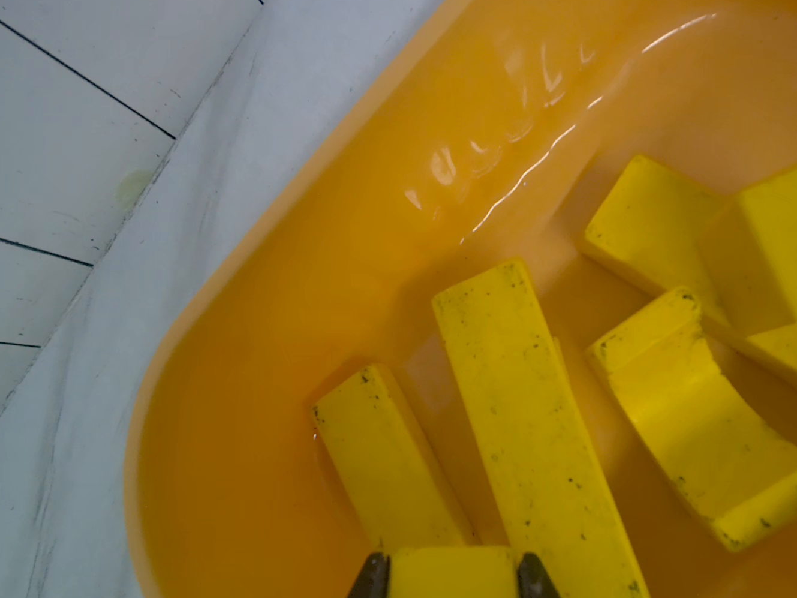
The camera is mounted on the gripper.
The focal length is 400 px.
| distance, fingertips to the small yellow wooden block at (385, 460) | 4.3 cm |
